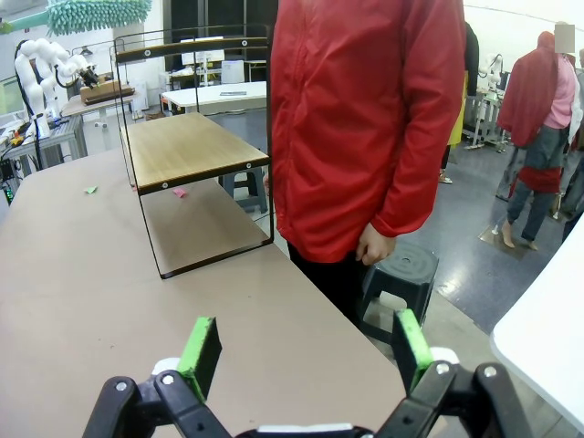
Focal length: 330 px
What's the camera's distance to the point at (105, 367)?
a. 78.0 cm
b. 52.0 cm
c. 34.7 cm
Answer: c.
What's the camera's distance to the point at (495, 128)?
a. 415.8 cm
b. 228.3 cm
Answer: a.
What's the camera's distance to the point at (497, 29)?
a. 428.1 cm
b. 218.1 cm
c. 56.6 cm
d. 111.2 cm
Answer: a.
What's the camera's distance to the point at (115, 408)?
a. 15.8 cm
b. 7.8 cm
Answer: b.
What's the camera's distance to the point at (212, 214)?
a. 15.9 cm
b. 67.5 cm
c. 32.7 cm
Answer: b.
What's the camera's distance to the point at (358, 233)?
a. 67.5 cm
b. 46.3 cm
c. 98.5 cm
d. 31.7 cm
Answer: a.
